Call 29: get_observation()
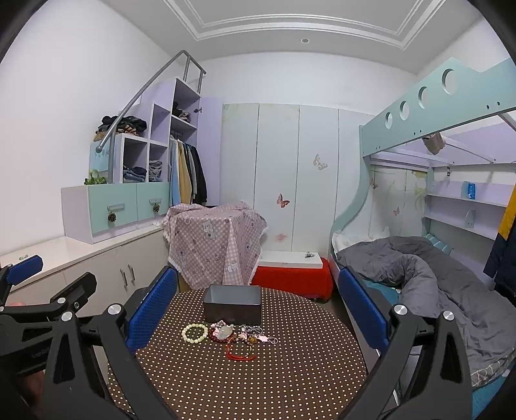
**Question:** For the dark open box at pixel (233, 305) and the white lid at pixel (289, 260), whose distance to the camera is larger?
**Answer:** white lid

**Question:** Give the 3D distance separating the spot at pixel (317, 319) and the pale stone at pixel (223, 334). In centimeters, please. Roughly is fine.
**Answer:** 25

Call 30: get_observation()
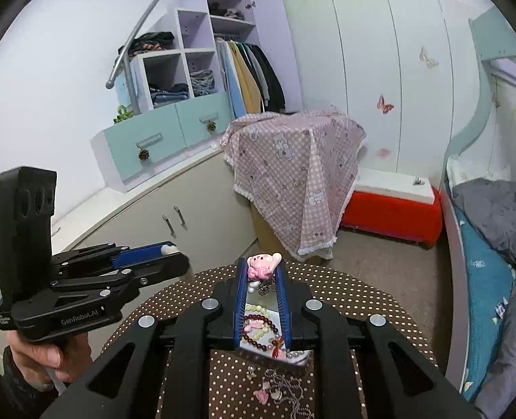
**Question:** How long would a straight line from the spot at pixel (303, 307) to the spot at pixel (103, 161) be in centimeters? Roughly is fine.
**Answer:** 108

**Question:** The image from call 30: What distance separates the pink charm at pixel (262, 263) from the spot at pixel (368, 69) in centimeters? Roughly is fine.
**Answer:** 150

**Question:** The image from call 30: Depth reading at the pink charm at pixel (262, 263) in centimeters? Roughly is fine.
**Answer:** 12

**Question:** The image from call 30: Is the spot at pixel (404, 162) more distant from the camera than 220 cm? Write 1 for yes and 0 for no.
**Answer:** 0

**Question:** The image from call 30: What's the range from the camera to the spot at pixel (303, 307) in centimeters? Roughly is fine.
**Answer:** 8

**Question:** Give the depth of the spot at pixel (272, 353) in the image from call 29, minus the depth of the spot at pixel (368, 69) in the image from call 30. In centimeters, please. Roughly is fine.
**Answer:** -66

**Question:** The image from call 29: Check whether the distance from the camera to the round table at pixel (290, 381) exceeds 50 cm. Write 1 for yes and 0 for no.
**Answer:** 0

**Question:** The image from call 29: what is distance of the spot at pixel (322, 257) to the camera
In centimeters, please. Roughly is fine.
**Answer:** 188

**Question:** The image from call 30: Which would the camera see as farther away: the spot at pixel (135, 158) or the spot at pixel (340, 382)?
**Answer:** spot at pixel (135, 158)

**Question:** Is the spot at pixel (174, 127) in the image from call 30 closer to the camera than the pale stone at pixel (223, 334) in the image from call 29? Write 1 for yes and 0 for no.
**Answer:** 0

